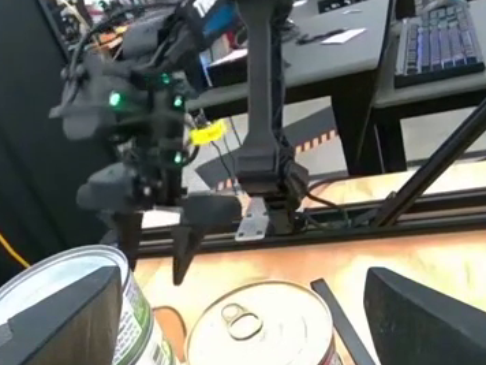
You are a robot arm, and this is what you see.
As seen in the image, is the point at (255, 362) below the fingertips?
yes
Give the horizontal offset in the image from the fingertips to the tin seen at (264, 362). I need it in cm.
2.3 cm right
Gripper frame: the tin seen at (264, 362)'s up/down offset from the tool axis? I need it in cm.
10.2 cm down
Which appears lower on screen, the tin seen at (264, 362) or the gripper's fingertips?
the tin seen at (264, 362)
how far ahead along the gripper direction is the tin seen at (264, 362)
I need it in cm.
10.3 cm
